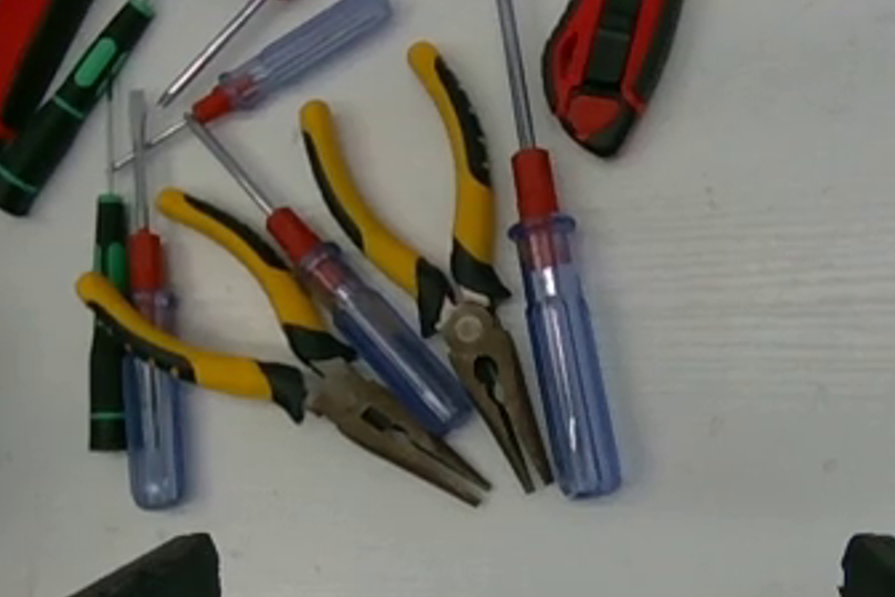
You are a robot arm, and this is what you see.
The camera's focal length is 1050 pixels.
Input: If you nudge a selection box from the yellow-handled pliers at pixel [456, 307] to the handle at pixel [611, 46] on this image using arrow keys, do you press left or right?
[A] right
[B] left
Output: A
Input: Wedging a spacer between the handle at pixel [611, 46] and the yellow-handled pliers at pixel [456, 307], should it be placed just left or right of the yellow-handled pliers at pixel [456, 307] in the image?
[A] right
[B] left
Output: A
